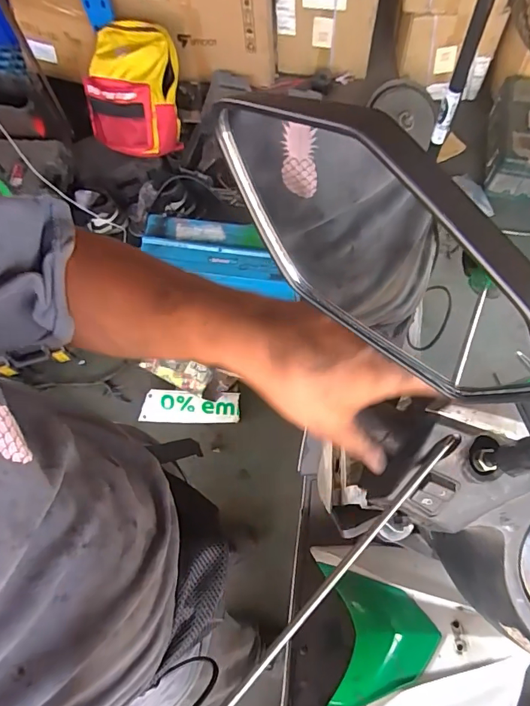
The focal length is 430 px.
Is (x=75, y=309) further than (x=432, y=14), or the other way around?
(x=432, y=14)

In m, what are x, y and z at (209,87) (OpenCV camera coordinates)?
(-0.203, -1.020, 1.849)

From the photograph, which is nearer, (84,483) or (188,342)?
(188,342)

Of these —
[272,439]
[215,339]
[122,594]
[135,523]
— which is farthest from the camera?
[272,439]

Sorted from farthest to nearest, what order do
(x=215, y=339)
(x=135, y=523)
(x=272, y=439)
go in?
(x=272, y=439) > (x=135, y=523) > (x=215, y=339)

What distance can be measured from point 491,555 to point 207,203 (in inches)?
65.29

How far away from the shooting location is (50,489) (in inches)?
10.95

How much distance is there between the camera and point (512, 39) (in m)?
1.70

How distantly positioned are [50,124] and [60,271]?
5.824 ft

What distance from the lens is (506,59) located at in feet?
5.70

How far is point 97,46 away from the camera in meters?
1.70

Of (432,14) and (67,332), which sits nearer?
(67,332)

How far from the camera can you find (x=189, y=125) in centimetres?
192.8

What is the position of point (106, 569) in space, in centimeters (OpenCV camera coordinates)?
(-11.5, 16.1, 30.6)

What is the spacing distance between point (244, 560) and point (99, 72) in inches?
69.05

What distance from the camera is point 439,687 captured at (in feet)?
2.26

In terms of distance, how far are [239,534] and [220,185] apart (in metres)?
1.26

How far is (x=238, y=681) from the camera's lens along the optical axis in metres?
0.71

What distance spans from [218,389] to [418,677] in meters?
0.94

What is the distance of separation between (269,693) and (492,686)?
2.071 feet

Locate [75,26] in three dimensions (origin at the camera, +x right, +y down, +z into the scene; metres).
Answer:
(-0.663, -1.143, 1.760)

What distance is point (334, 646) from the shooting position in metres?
0.80

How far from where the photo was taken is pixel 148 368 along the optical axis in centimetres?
145.7
